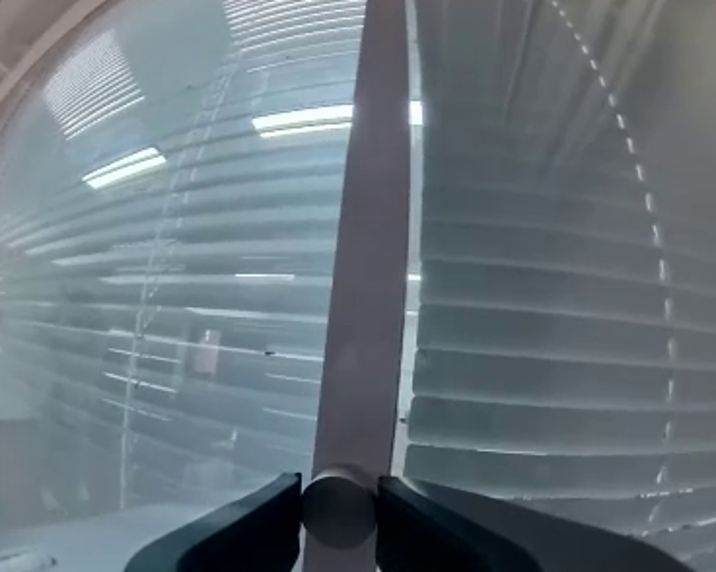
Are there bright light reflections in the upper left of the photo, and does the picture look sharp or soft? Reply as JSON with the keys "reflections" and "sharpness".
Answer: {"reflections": true, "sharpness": "soft"}
Looking at this photo, what's the depth of pixel 532,423?
Answer: About 12.5 centimetres.
In terms of depth, which comes first from the camera: the small round knob seen at 339,510 or pixel 152,421?
Answer: The small round knob seen at 339,510.
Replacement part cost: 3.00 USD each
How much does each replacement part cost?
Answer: 3.00 USD
Which is closer: pixel 469,172, pixel 588,257?
Answer: Pixel 588,257.
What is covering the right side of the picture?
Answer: It is a set of horizontal slatted window blinds.
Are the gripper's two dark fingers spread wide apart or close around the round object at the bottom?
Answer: They are close around the round object, one on each side of it.
Pixel 273,242 is less than 9 centimetres from camera, true?
Answer: No.
